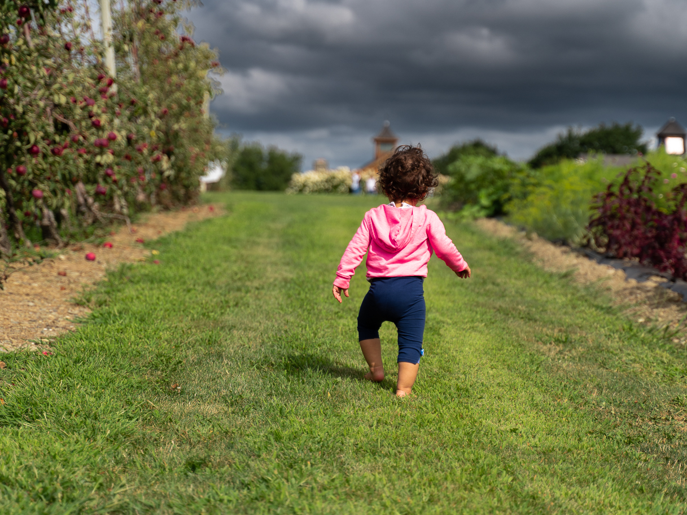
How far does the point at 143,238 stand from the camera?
32.3ft

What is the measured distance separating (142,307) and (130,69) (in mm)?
7334

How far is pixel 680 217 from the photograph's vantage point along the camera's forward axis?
7562mm

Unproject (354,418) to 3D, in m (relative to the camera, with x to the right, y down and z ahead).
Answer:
(0.06, 0.85, 3.64)

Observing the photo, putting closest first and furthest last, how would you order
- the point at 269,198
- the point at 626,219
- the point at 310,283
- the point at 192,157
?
the point at 310,283
the point at 626,219
the point at 192,157
the point at 269,198

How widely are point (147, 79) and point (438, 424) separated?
1019 cm

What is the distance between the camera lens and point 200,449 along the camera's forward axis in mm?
3275

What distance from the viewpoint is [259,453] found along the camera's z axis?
10.5ft

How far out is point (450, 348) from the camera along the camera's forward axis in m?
5.08

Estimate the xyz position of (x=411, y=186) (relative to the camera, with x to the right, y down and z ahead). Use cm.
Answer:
(41, -43, 417)

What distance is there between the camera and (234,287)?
23.0 feet

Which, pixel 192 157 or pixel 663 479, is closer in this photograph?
pixel 663 479

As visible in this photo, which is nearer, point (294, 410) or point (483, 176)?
point (294, 410)

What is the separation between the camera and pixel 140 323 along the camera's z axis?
549 cm

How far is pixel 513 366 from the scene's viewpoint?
4720 millimetres

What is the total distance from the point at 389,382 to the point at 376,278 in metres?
0.70

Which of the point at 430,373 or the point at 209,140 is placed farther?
the point at 209,140

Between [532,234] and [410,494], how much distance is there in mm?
8951

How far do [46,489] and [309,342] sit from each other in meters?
2.52

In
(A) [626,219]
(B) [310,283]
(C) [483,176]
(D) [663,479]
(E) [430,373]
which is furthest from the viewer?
(C) [483,176]

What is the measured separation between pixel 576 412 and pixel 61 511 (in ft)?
8.92

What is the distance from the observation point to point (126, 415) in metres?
3.71

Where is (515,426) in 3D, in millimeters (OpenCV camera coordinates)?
(913, 898, 3619)
